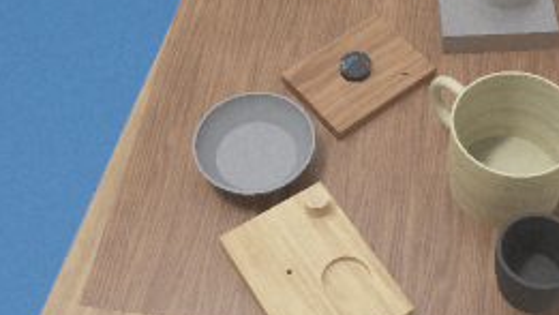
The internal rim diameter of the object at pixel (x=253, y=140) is 9.7cm.
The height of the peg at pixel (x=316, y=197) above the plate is 1.5cm.
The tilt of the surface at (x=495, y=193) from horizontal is 88°.
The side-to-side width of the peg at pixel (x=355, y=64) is 2.8cm.
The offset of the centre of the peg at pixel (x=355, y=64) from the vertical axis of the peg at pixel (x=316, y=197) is 14.8cm.
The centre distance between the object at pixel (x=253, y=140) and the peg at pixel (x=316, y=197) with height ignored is 8.1cm.
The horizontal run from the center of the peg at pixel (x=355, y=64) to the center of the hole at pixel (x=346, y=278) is 20.6cm.
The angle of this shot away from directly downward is 34°.
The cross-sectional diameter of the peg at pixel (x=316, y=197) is 1.9cm.
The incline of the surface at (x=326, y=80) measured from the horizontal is 0°.
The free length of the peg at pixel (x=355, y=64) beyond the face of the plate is 0.9cm.
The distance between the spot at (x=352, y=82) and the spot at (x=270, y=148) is 9.4cm.
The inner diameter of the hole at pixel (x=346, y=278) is 3.7cm.
